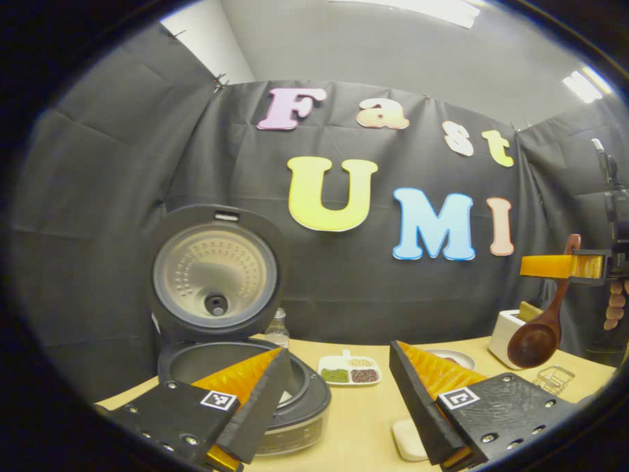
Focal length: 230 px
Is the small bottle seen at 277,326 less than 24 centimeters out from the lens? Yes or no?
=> No
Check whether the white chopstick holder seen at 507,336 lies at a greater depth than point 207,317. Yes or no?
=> Yes
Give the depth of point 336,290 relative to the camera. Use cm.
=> It's about 81.8 centimeters away.
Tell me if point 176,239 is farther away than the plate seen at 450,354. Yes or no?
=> No
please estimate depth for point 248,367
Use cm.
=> Around 11.0 centimeters.
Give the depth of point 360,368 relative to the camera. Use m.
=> Its depth is about 0.532 meters.
